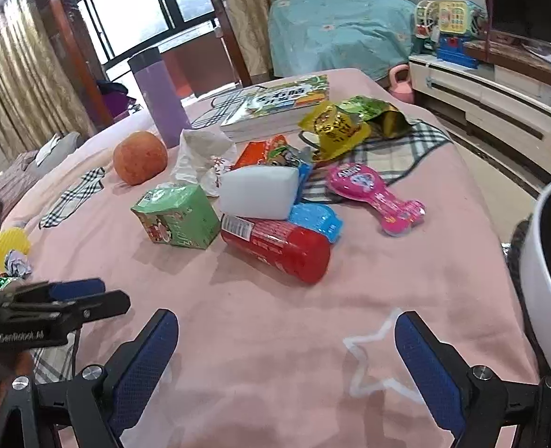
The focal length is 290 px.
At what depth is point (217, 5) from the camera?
166.7 cm

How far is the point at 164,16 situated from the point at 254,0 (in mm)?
1502

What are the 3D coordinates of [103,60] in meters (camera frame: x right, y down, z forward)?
(-1.994, -1.897, 2.544)

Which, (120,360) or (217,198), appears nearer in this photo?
(120,360)

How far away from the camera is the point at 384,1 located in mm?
1127

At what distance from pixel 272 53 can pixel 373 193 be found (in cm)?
197.7

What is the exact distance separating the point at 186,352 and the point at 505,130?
114.9 centimetres

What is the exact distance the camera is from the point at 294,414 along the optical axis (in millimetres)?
111

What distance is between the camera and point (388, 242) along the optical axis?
6.53 inches

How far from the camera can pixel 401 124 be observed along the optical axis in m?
0.244

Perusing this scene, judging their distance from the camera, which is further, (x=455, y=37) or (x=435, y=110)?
(x=435, y=110)

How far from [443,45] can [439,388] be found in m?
1.439

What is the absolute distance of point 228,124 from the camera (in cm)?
36.4

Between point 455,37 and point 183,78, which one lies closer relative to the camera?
point 455,37

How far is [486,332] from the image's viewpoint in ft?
0.330

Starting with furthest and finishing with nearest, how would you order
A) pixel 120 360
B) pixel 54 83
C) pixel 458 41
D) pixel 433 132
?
pixel 54 83, pixel 458 41, pixel 433 132, pixel 120 360

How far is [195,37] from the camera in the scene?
2.528 metres

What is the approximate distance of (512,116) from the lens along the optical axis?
0.704 m

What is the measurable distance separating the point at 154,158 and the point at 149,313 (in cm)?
25.9

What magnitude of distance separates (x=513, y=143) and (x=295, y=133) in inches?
37.13

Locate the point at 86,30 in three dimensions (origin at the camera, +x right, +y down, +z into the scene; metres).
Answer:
(-2.131, -2.172, 2.186)

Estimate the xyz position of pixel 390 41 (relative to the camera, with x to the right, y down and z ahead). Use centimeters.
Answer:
(58.0, -94.3, 119.1)

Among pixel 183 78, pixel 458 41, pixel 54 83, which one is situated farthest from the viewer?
pixel 183 78
